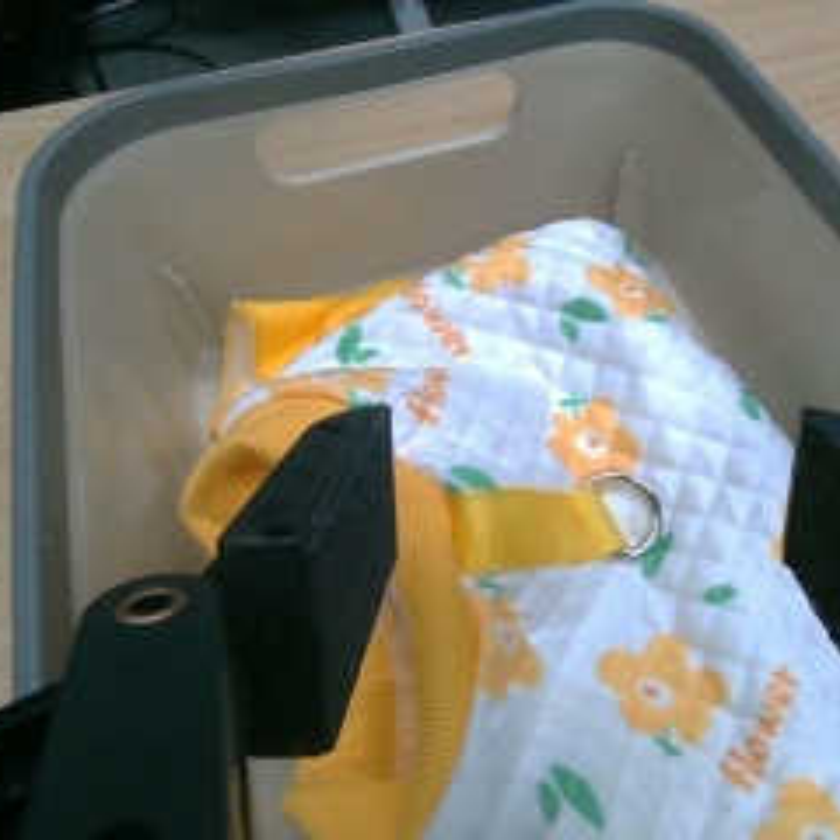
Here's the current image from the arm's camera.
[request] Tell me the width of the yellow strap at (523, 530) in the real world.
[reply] 1.8 cm
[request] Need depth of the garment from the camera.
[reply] 17.4 cm
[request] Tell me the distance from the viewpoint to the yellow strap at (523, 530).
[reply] 18.1 cm
